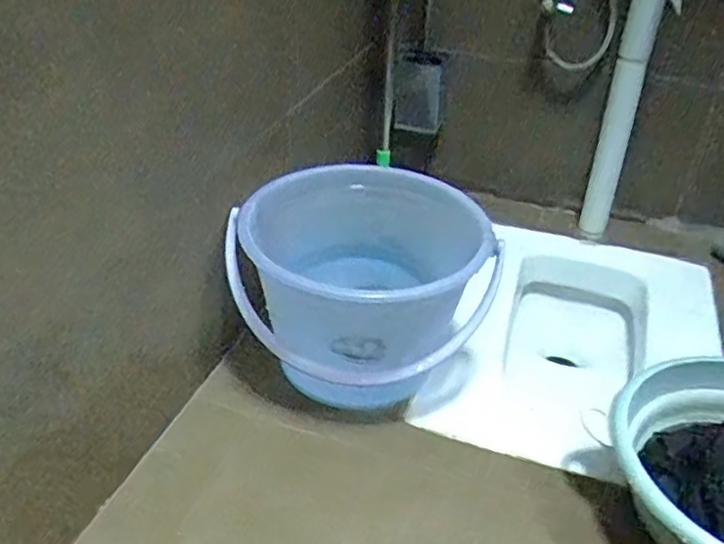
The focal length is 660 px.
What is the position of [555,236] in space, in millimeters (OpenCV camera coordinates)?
(342, -63, 1162)

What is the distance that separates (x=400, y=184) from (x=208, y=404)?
0.380m

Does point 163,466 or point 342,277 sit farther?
point 342,277

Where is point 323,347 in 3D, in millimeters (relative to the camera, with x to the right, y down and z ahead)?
(-46, 90, 777)

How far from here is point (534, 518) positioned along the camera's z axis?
73.6 centimetres

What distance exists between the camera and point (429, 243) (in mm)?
881

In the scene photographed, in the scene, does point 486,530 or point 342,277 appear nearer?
point 486,530

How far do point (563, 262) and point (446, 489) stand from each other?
544 millimetres

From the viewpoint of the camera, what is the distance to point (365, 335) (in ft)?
2.458

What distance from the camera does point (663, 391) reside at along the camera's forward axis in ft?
2.608

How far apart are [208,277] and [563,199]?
741 mm

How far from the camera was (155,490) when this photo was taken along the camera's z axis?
0.725 m

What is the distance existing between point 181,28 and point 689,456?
750 millimetres

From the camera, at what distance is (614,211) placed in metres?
1.197

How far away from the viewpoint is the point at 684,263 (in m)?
1.125

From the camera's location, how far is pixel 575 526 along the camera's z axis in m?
0.729

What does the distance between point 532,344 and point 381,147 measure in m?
0.458

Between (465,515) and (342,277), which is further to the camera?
(342,277)

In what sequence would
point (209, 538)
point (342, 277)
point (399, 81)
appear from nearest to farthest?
point (209, 538) → point (342, 277) → point (399, 81)

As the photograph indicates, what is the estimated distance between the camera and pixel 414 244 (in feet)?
2.908

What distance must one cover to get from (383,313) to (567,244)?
547 mm

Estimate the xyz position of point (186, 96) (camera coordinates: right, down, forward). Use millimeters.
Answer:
(-210, -210, 784)

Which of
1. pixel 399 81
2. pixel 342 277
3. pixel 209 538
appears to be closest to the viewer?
pixel 209 538
